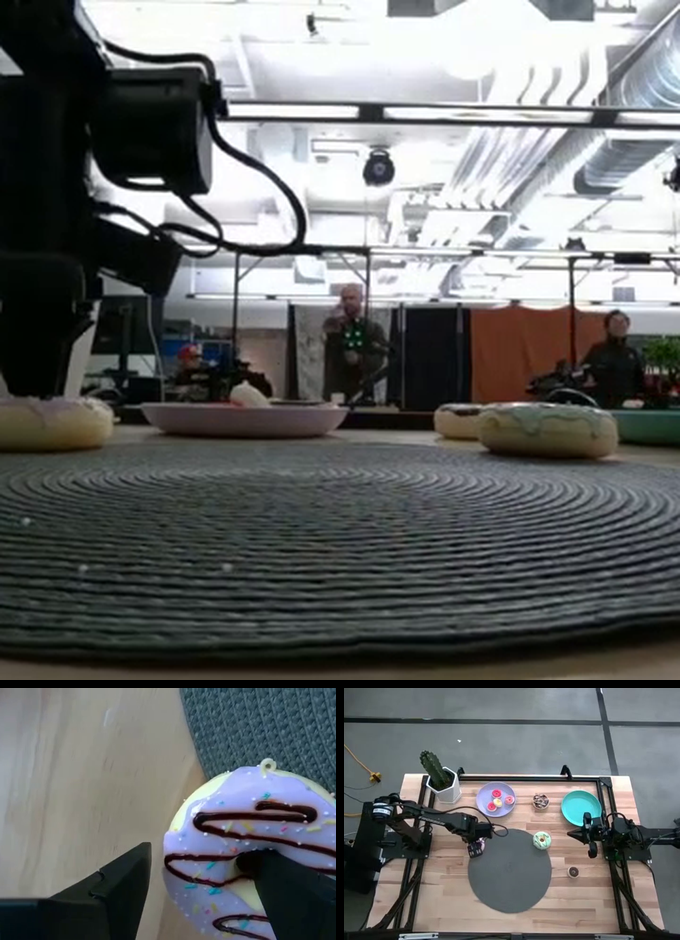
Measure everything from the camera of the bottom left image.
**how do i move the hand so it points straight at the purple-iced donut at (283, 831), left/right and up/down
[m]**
Move 0.027 metres to the right and 0.021 metres up.

